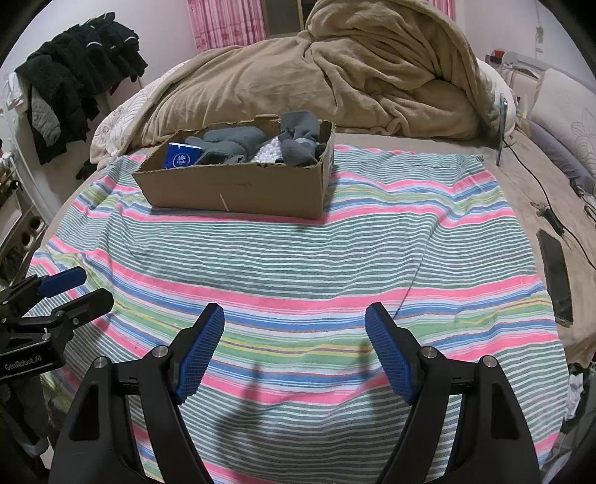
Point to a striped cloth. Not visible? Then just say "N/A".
(317, 261)
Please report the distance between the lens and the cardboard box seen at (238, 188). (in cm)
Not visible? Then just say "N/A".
22.8 centimetres
